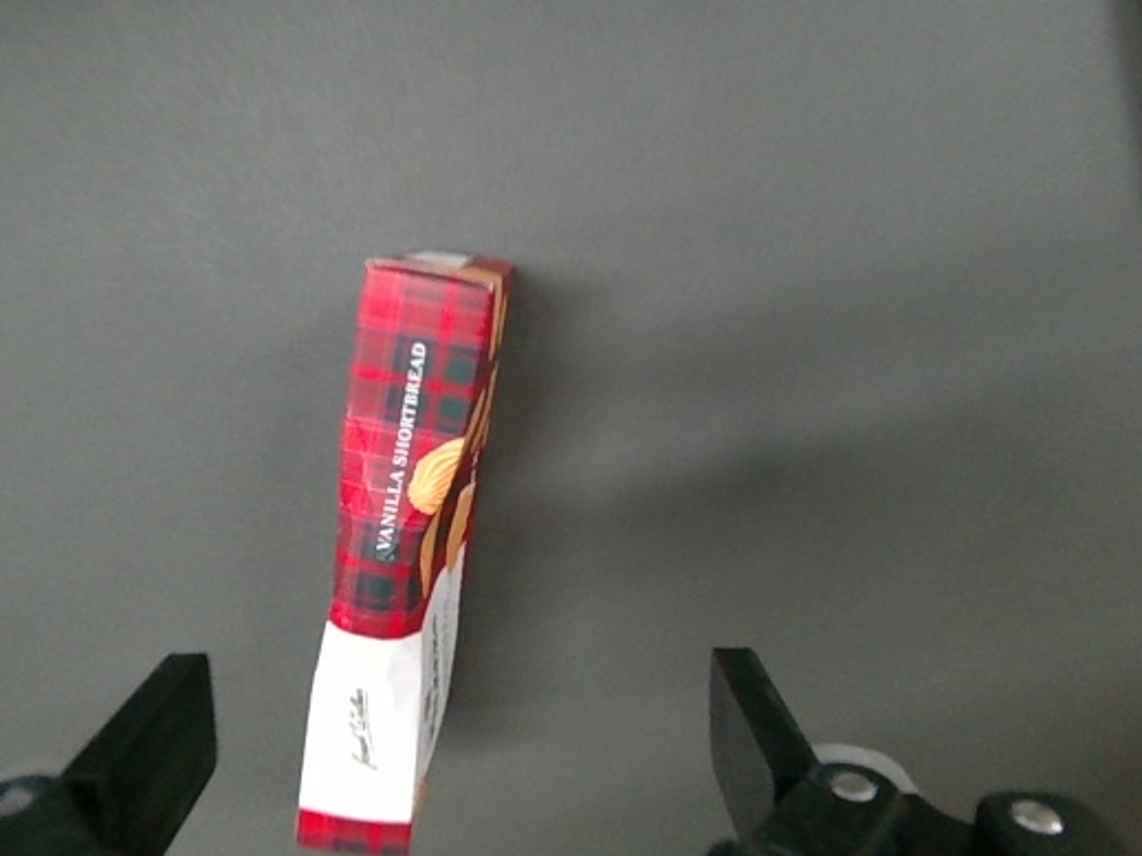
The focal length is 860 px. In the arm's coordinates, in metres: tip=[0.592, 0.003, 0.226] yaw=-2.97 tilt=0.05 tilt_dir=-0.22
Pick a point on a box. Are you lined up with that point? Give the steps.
Box: pixel (432, 311)
Spot straight below the gripper: (509, 430)
Error right in the picture ≈ -0.017 m
Error up in the picture ≈ 0.059 m
Picture right, in the arm's axes = (cos(yaw), sin(yaw)) = (cos(-2.97), sin(-2.97)) = (-0.985, -0.171)
Picture up, in the arm's axes = (-sin(yaw), cos(yaw)) = (0.171, -0.985)
Move = error right · picture right + error up · picture up = -0.017 · (-0.985, -0.171) + 0.059 · (0.171, -0.985) = (0.027, -0.055) m
Goal = tip + move = (0.592, 0.003) + (0.027, -0.055) = (0.619, -0.052) m
Distance to move = √(0.027² + (-0.055)²) = 0.061 m
Lined up (within 0.02 m)? 0.061 ≥ 0.02, so no
